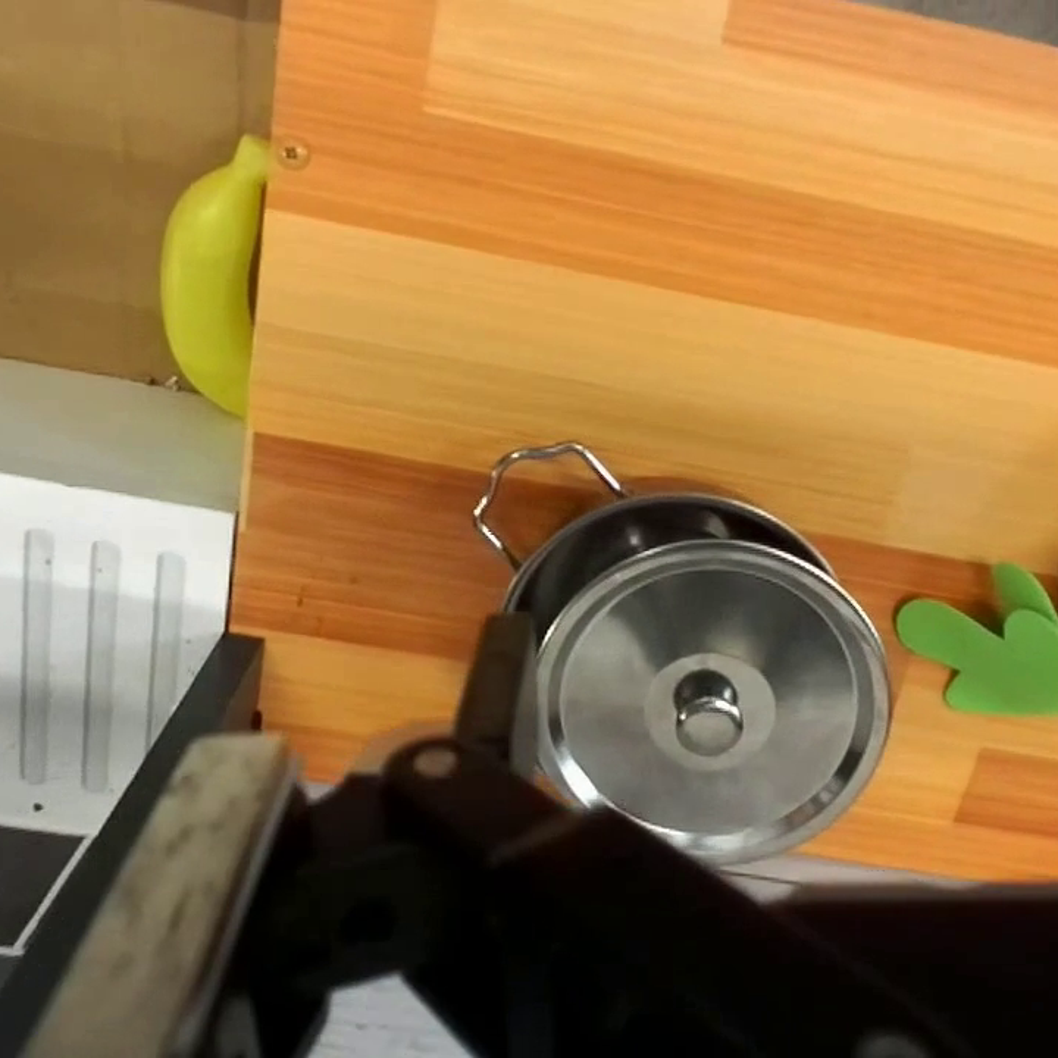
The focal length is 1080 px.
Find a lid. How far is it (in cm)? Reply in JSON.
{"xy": [711, 659], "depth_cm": 27.6}
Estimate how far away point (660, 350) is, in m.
0.286
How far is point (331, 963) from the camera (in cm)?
11.3
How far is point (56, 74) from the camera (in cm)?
35.8
